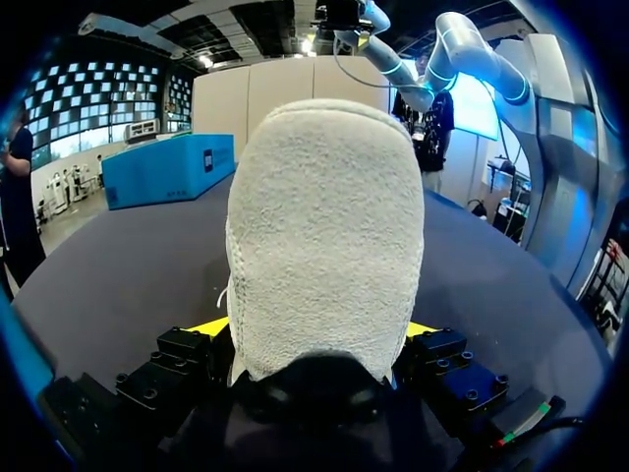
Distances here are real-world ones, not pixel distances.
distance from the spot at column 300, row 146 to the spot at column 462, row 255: 274 mm
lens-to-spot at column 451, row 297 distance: 157 mm
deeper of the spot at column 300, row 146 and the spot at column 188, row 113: the spot at column 188, row 113
